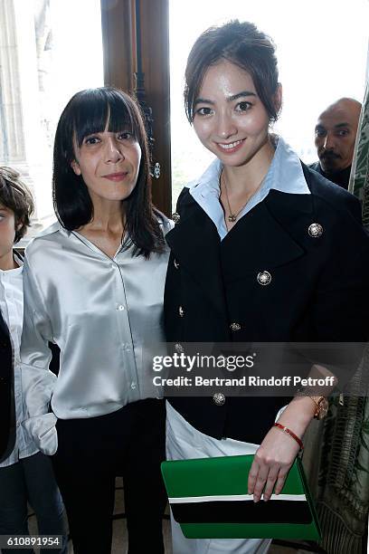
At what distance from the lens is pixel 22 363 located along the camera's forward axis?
1.08 metres

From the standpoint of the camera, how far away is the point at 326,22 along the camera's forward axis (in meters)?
1.72

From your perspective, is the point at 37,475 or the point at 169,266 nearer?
the point at 169,266

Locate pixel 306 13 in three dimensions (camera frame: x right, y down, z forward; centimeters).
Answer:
(45, -97, 171)

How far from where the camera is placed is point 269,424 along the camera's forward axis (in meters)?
0.89

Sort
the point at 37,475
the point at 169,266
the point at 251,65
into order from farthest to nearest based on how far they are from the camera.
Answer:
1. the point at 37,475
2. the point at 169,266
3. the point at 251,65

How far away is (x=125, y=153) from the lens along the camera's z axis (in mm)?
991

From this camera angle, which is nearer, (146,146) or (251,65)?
(251,65)

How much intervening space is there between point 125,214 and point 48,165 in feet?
3.53

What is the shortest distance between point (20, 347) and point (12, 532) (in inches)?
20.9

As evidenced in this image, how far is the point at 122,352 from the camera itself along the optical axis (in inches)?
40.1

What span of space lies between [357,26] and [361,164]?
817 mm

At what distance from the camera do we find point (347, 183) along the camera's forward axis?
146cm

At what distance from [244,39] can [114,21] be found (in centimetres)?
115

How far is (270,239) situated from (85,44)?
55.6 inches

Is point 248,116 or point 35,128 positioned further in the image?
point 35,128

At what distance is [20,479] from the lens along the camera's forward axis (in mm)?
1227

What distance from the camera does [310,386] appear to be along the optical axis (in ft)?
2.70

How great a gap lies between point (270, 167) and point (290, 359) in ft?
1.17

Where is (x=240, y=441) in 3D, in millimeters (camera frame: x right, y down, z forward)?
(110, 325, 918)

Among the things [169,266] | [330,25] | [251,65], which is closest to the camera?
[251,65]

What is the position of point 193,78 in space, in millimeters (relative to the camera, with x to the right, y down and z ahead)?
(17, -352, 823)

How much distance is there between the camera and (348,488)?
1.34 m
